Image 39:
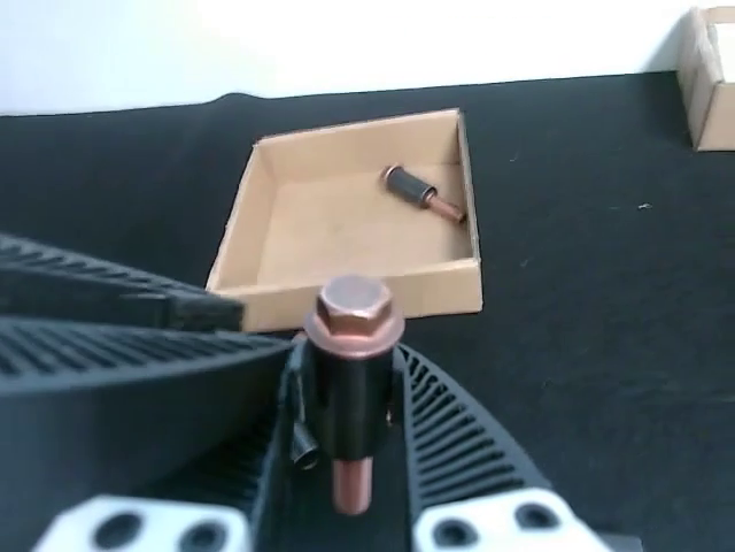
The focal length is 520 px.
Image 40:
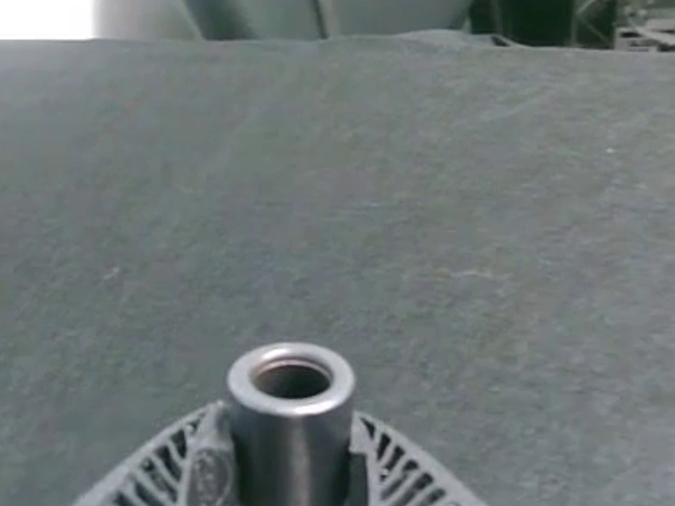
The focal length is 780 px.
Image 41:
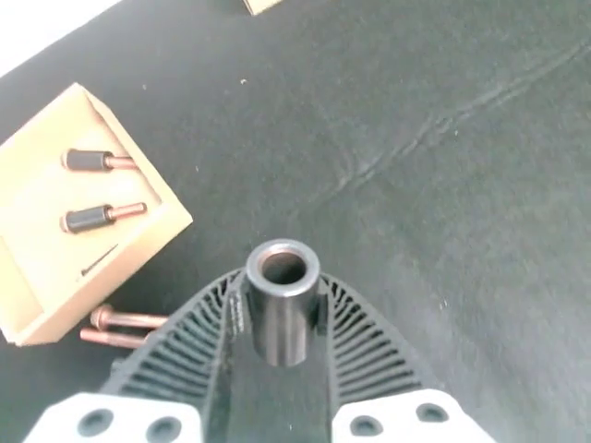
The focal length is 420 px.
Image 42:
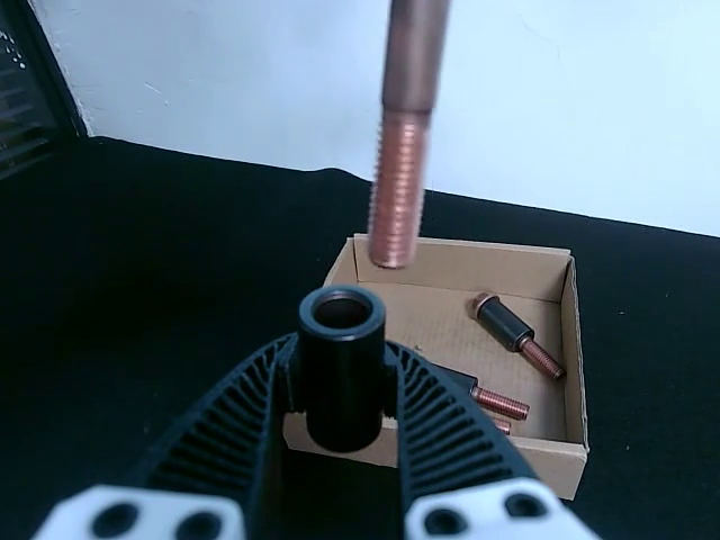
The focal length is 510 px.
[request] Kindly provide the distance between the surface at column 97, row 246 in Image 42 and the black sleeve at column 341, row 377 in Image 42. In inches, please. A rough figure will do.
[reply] around 16 in
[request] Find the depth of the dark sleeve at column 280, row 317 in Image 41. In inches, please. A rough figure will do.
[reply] around 5 in
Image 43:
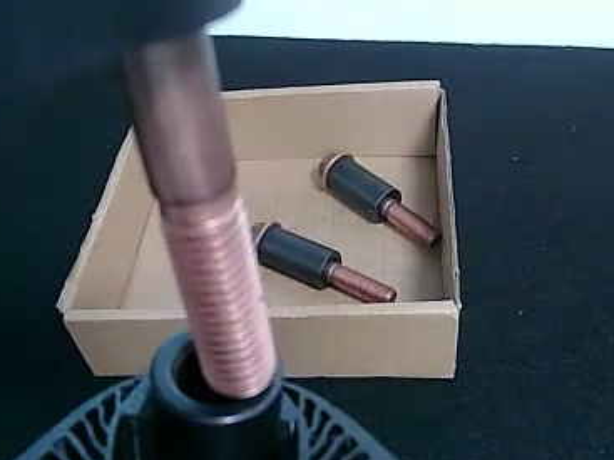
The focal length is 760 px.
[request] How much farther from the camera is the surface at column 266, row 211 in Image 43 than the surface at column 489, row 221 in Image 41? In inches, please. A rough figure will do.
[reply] 3 in
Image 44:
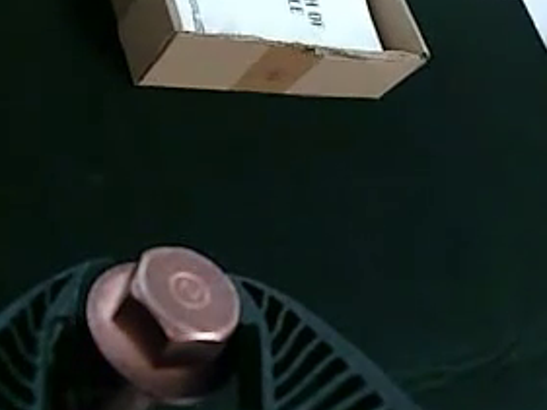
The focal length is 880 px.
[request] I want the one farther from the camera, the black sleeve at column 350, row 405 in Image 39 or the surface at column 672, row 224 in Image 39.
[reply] the surface at column 672, row 224 in Image 39
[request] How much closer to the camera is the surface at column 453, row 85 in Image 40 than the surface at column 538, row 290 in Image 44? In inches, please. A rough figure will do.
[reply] 9 in
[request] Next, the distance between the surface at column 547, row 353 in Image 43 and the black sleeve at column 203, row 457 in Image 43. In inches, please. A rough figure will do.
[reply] around 9 in
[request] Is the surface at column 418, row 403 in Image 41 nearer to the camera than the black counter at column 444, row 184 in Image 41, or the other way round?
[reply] the surface at column 418, row 403 in Image 41
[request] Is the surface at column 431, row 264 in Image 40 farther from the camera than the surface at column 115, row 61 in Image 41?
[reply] no
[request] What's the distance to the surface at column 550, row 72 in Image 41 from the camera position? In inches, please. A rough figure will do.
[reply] around 12 in
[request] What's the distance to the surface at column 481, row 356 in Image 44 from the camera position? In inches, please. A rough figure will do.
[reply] around 23 in
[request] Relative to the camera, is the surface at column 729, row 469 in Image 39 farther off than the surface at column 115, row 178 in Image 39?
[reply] no
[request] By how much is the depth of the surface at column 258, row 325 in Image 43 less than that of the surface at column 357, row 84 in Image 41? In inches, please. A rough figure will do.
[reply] 10 in
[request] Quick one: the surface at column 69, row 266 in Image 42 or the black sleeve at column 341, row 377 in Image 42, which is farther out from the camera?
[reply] the surface at column 69, row 266 in Image 42
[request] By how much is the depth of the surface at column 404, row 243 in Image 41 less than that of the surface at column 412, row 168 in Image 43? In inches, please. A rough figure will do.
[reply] 3 in
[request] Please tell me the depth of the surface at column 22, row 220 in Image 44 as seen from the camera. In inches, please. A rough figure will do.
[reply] around 17 in
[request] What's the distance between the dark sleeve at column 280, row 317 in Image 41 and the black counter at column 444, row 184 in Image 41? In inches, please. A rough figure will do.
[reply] around 9 in
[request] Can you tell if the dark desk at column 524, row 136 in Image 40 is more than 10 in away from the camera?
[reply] yes
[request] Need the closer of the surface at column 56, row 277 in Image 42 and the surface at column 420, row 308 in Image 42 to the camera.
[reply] the surface at column 420, row 308 in Image 42
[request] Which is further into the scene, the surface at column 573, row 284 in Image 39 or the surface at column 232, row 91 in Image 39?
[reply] the surface at column 232, row 91 in Image 39
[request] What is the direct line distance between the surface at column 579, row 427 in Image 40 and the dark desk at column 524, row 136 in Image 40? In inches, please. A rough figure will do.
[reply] around 7 in
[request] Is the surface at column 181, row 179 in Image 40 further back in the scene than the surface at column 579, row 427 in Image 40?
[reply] yes
